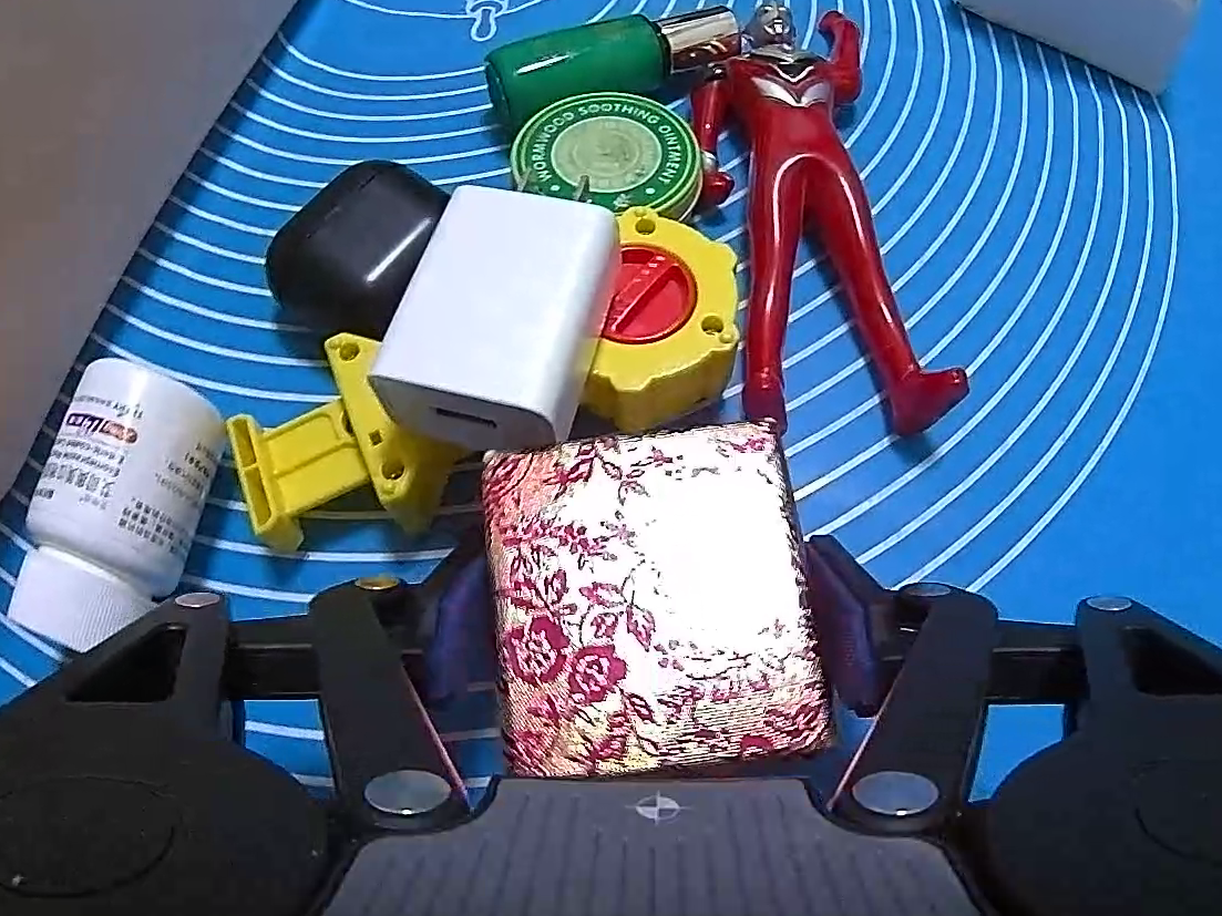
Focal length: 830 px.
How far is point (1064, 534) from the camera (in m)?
0.178
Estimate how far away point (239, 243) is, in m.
0.215
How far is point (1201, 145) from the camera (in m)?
0.256
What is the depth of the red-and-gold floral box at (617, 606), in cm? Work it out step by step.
Physical size ~ 4.6 cm
Edges: (494, 619), (807, 587)
Size in pixels = sqrt((807 - 494)**2 + (619 - 587)**2) = 315 px
Distance from the camera = focal length * physical size / size in pixels = 830 * 4.6 / 315 = 12.1 cm
